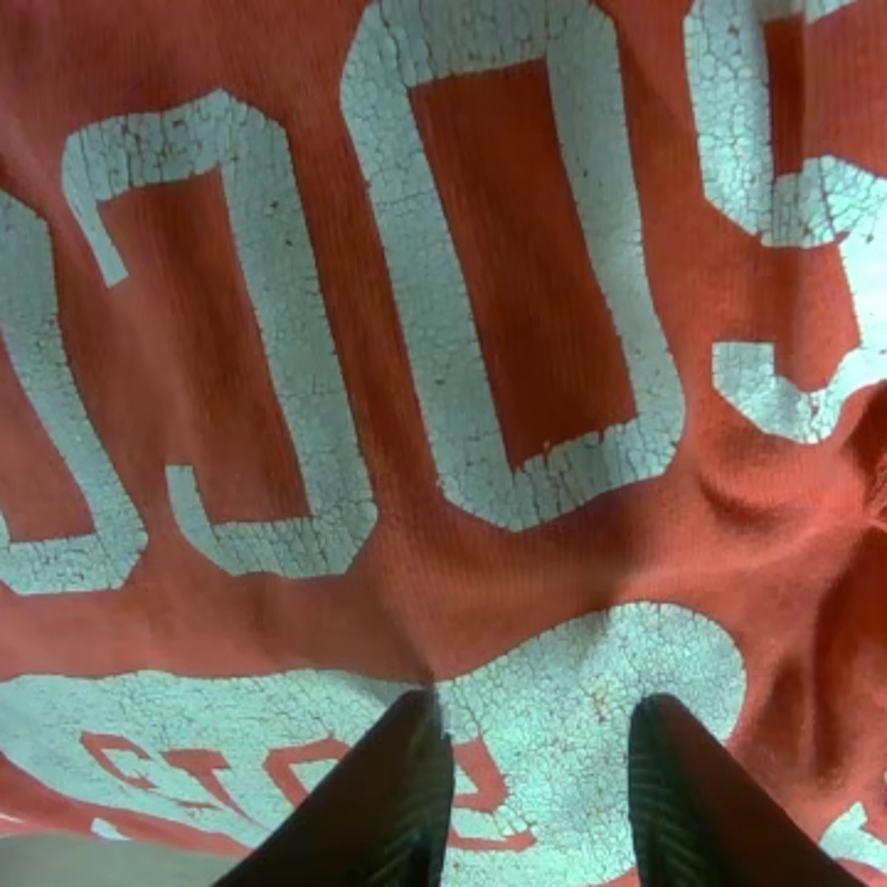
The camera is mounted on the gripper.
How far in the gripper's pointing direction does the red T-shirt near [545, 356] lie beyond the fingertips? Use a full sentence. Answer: For the fingertips to be even with the red T-shirt near [545, 356], the arm must advance 0.7cm.
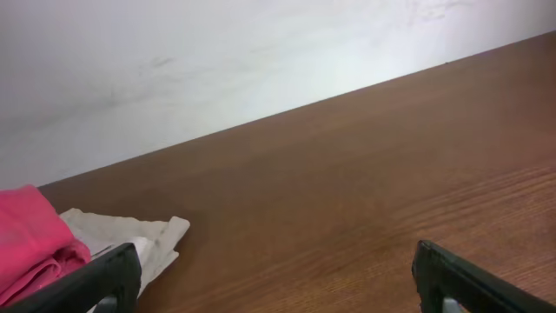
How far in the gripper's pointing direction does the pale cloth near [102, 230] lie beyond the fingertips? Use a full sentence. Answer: For the fingertips to be even with the pale cloth near [102, 230], the arm must advance 23.2cm.
